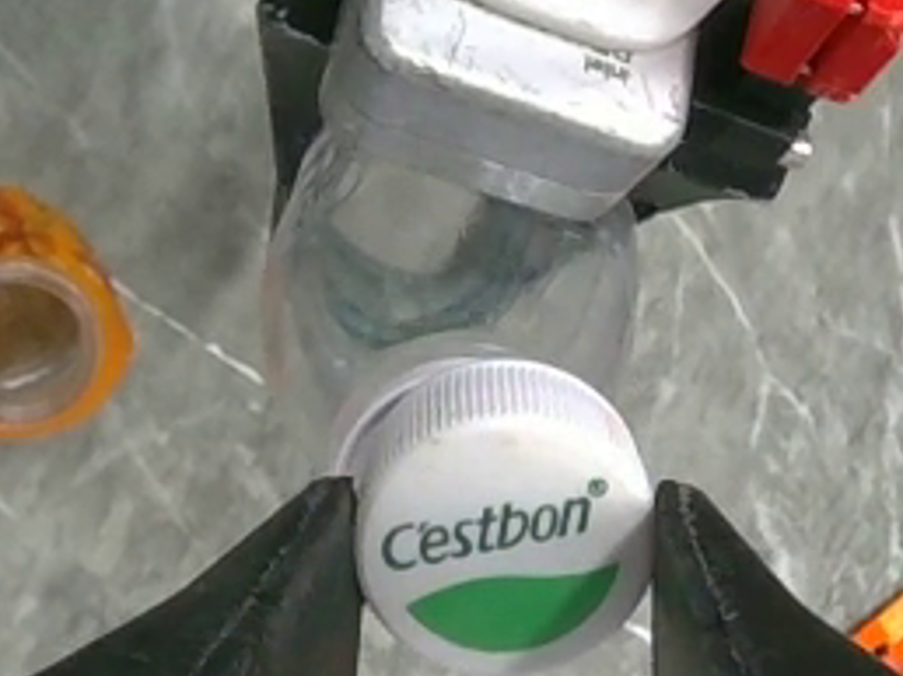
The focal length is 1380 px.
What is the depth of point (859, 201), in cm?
54.7
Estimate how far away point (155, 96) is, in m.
0.428
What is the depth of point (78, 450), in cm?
43.3
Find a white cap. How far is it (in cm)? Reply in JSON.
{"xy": [498, 506], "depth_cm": 14.0}
